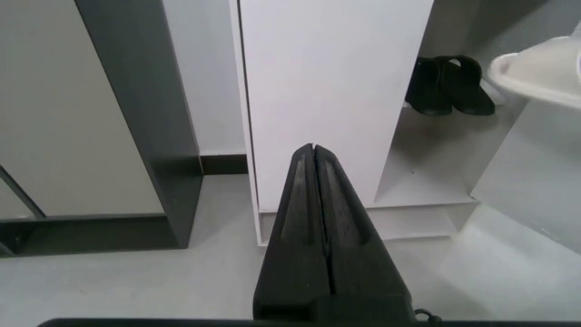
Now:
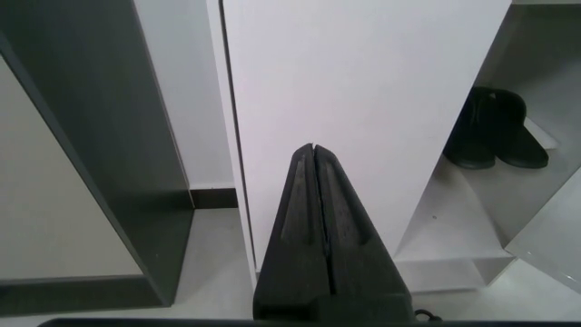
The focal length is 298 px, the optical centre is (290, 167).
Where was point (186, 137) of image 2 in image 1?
[198, 107]
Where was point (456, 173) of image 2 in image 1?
[433, 139]
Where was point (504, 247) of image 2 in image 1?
[469, 193]
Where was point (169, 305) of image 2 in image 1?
[184, 248]
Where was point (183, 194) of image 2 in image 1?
[194, 160]
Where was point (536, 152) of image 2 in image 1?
[485, 103]
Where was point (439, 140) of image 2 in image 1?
[401, 87]
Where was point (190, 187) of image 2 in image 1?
[200, 153]
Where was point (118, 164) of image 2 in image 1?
[148, 115]
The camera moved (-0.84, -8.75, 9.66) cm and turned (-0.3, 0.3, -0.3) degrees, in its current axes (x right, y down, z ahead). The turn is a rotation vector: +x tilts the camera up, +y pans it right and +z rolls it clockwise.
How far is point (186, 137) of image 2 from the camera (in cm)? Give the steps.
In image 1: (198, 107)
Lens distortion: small
Corrected for the turn = (198, 107) rotated by (0.3, -0.3, 0.3) degrees = (197, 105)
Parallax in y = 105 - 137 = -32 px
Pixels from centre = 105 - 167 = -62 px
Depth = (focal length * move down - pixels from centre * move ahead) / parallax = (298 * (-8.75) - (-62) * 9.66) / (-32) = (-2607.5 - (-598.92)) / (-32) = -2008.58 / (-32) = 62.8 cm
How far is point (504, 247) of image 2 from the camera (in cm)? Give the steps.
In image 1: (469, 193)
Lens distortion: small
Corrected for the turn = (469, 193) rotated by (0.3, -0.3, 0.3) degrees = (467, 192)
Parallax in y = 192 - 247 = -55 px
Pixels from centre = 192 - 167 = 25 px
Depth = (focal length * move down - pixels from centre * move ahead) / parallax = (298 * (-8.75) - 25 * 9.66) / (-55) = (-2607.5 - 241.5) / (-55) = -2849 / (-55) = 51.8 cm
